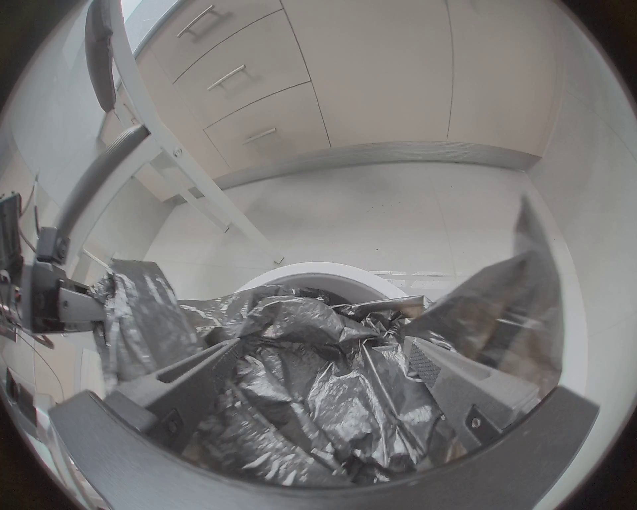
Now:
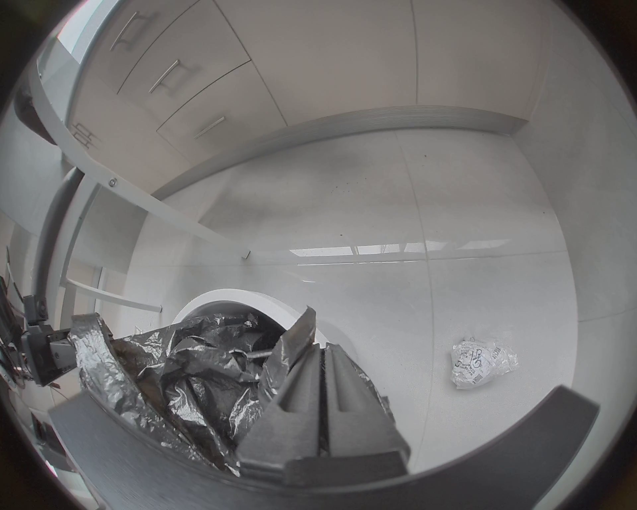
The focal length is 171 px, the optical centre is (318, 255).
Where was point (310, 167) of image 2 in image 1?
[346, 188]
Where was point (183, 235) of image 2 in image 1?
[210, 235]
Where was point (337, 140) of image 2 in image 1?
[372, 167]
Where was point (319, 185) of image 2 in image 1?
[355, 204]
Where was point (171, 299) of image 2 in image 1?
[187, 294]
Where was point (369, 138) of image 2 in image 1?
[401, 168]
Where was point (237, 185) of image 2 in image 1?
[273, 196]
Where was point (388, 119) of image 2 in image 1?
[419, 152]
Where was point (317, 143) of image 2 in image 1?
[353, 167]
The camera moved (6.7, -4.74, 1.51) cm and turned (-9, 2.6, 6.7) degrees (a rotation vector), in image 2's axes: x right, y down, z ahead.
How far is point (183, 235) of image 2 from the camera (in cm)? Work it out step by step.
Match in image 1: (210, 235)
Lens distortion: too large to triangulate
Estimated depth: about 62.1 cm
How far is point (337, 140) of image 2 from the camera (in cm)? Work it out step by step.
Match in image 1: (372, 167)
Lens distortion: too large to triangulate
Estimated depth: about 52.0 cm
